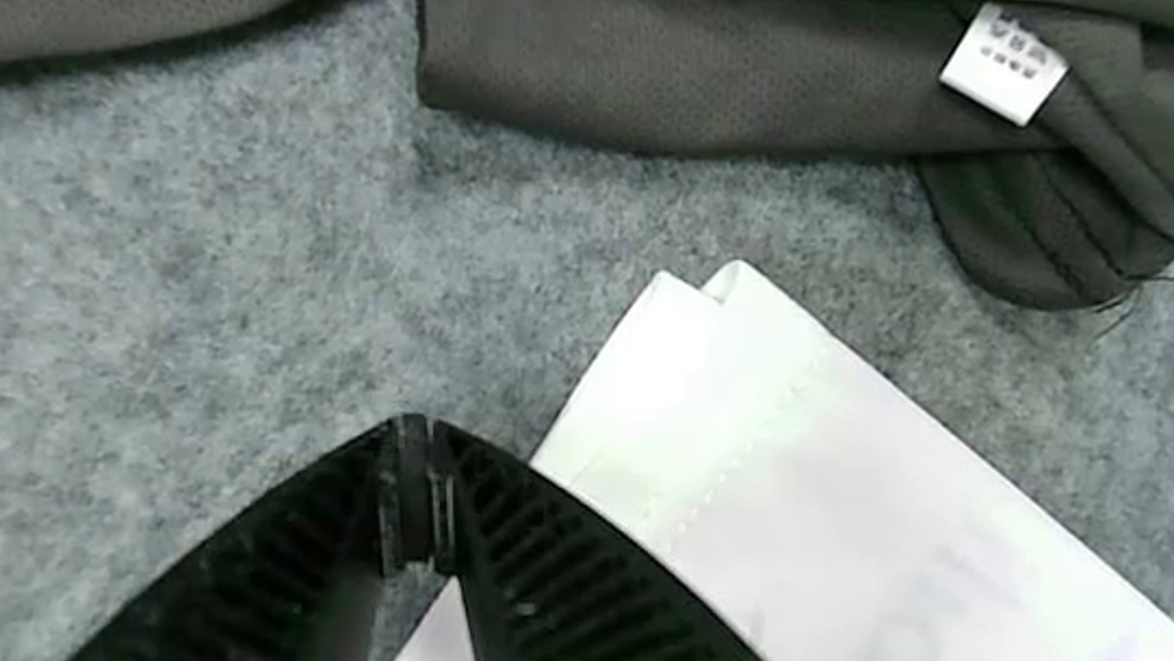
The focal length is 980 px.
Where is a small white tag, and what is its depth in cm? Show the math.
Location: (1006, 66)
Endpoints: (963, 38), (1052, 93)
Apparent size = sqrt((1052 - 963)^2 + (93 - 38)^2) = 105 px
True size: about 1.4 cm
Depth = focal length * true size / apparent size = 980 * 1.4 / 105 = 13.1 cm
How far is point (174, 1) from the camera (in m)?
0.142
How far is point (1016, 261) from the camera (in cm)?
16.2
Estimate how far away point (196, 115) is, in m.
0.148
